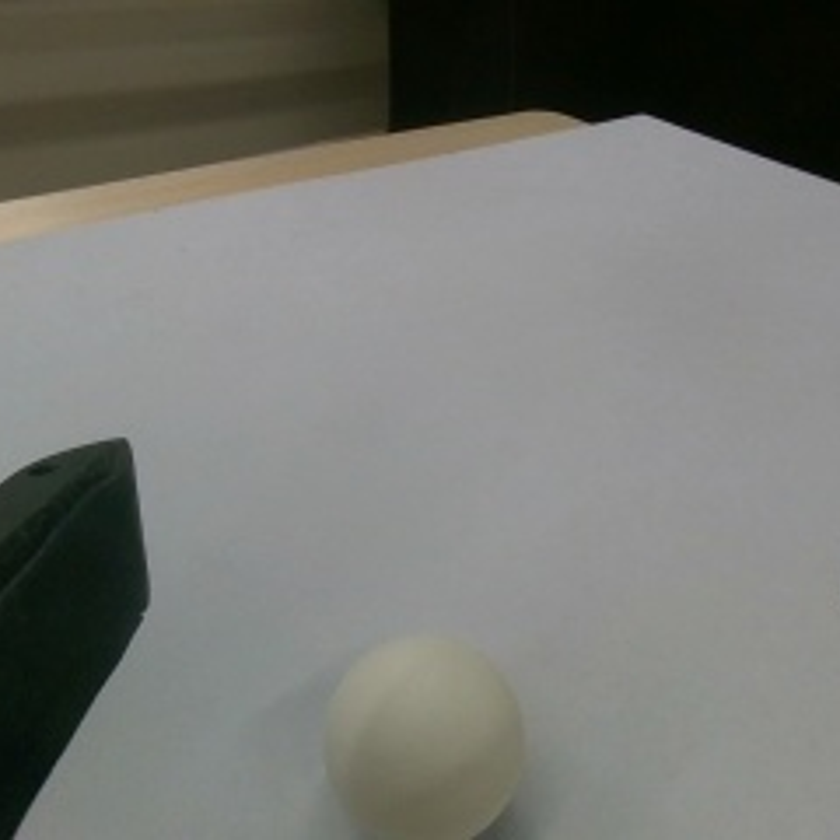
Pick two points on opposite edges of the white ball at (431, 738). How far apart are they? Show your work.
True size ≈ 3.8 cm
Edge pixels: (327, 738), (523, 738)
Size in the image = 523 − 327 = 196 px
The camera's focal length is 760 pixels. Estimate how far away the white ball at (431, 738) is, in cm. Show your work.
Distance = focal length × true size / size in the image = 760 × 3.8 / 196 = 14.7 cm
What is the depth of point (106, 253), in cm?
34.8
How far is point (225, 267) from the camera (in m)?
0.35
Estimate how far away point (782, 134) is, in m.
0.95
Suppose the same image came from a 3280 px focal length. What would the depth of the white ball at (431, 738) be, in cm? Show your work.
Distance = focal length × true size / size in the image = 3280 × 3.8 / 196 = 63.6 cm
